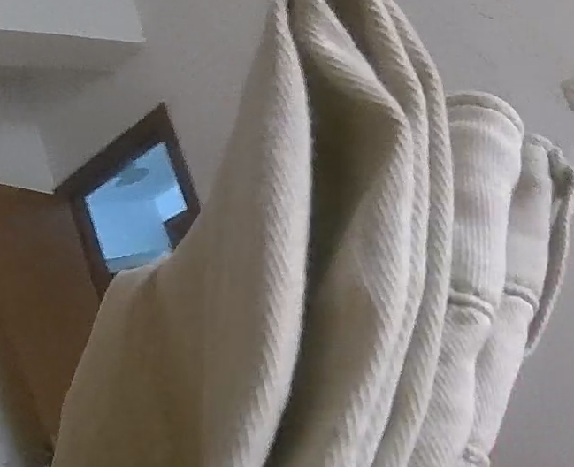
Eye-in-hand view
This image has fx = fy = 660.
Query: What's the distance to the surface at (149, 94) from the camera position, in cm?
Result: Roughly 267.7cm
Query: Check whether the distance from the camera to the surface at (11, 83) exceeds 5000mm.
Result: No
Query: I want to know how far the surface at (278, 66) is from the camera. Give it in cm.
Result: Roughly 8.3cm
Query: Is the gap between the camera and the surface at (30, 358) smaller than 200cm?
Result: No
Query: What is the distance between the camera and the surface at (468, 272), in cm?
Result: Roughly 9.3cm
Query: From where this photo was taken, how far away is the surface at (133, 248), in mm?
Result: Roughly 2891mm
